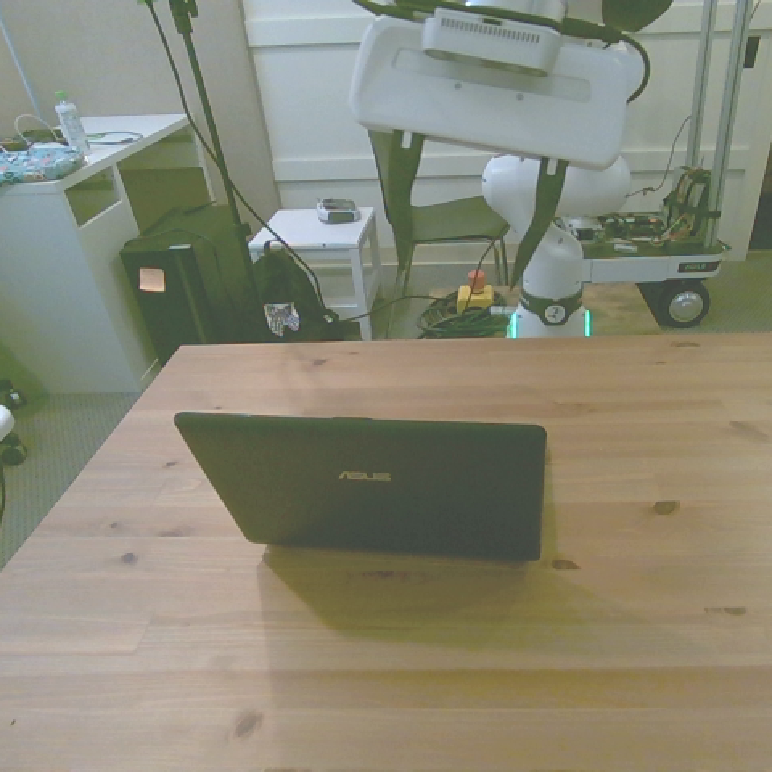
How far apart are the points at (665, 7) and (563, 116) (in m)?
0.160
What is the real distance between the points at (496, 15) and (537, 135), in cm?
7.9
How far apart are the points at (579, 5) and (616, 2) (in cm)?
3.0
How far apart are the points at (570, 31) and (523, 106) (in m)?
0.061
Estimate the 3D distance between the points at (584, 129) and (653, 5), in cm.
14.6
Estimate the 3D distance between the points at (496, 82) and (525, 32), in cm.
3.5
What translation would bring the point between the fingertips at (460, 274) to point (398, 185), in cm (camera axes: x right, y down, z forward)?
-4.6, -6.1, -2.0
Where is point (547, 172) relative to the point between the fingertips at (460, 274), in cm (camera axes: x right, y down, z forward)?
6.2, -6.6, -3.2
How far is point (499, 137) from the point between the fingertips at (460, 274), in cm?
10.1
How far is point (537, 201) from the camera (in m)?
0.454
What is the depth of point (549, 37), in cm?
42.7
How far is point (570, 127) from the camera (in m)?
0.435
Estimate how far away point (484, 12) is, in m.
0.411
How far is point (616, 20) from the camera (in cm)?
51.0
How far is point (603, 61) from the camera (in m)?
0.424
